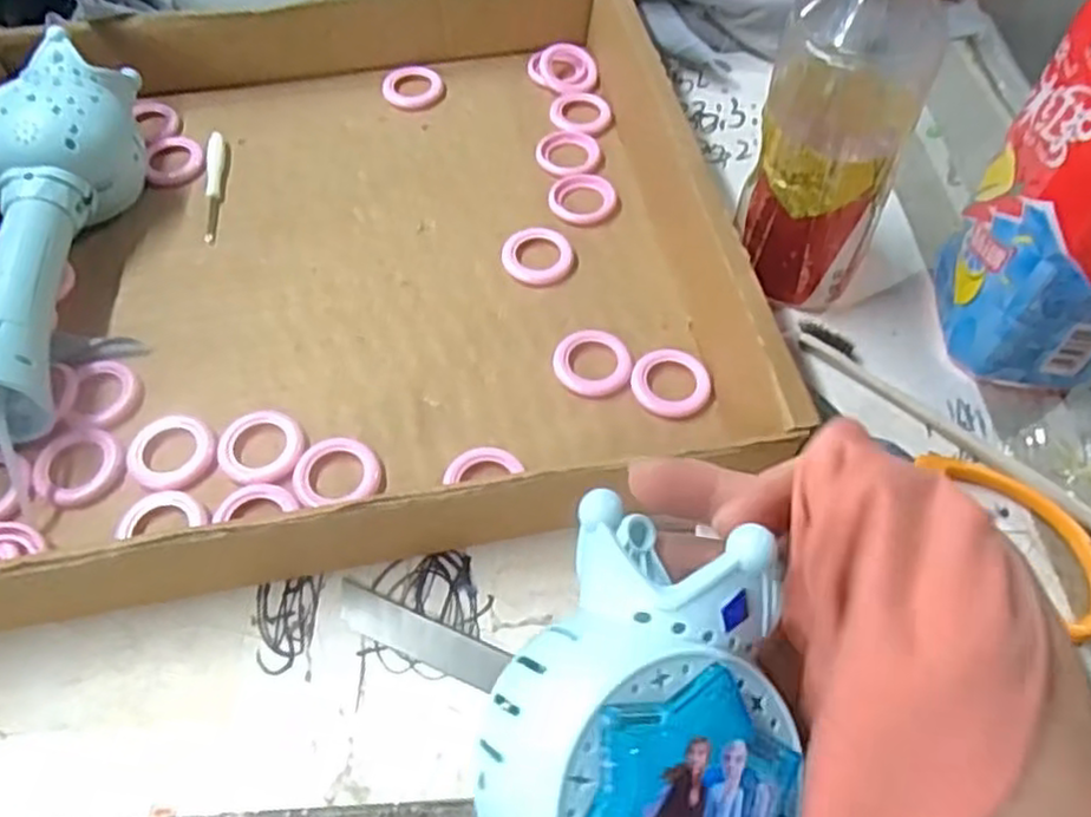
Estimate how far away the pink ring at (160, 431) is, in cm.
36.2
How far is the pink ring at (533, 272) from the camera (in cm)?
43.1
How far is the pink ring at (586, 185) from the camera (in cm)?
45.4
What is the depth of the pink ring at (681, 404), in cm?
38.7
